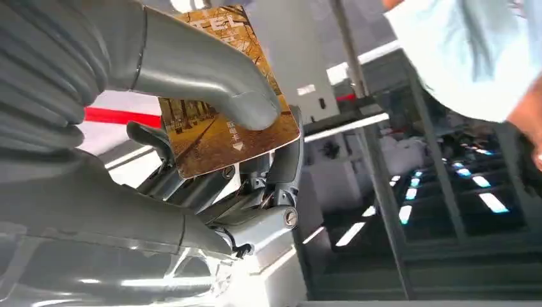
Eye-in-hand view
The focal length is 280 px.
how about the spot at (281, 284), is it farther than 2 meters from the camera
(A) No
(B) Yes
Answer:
(B)
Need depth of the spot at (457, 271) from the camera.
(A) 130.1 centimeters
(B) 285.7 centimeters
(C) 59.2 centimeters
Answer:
(B)
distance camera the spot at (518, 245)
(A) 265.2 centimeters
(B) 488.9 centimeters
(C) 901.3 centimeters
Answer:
(A)
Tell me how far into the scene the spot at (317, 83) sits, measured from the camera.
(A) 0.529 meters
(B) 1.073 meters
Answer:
(B)
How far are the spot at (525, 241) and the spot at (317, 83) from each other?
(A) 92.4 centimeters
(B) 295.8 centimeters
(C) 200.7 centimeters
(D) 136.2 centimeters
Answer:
(B)
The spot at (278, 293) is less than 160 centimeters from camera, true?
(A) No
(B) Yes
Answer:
(A)
